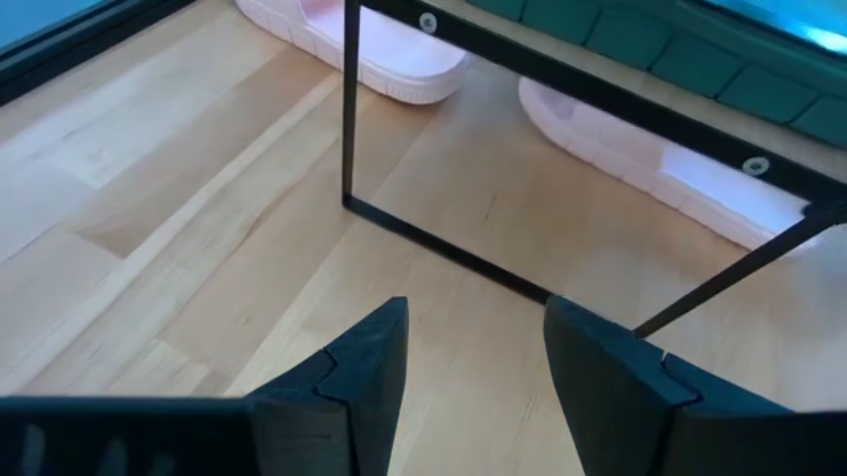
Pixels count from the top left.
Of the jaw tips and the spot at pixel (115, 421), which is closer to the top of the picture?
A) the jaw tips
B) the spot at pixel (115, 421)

A

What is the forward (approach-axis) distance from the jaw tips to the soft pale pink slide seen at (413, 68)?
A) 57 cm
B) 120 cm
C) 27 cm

C

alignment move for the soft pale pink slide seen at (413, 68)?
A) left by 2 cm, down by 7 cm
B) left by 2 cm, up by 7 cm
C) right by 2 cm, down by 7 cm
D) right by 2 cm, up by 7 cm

B

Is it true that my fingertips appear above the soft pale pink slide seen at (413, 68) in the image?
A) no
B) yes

A

